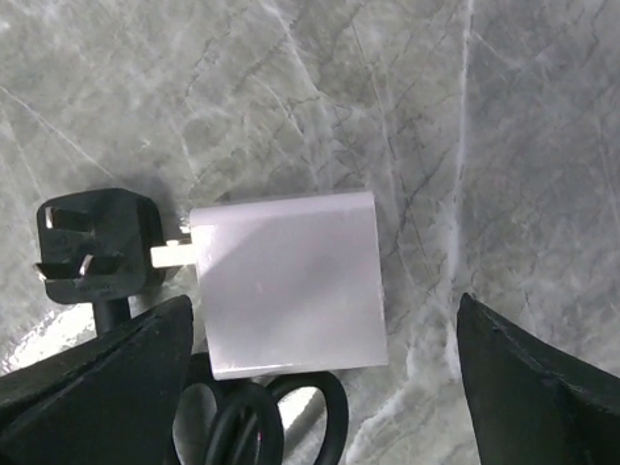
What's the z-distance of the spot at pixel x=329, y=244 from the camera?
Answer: About 15.2 cm from the camera.
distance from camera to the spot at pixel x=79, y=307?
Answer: Depth: 19.2 cm.
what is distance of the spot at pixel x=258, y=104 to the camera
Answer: Looks like 17.7 cm.
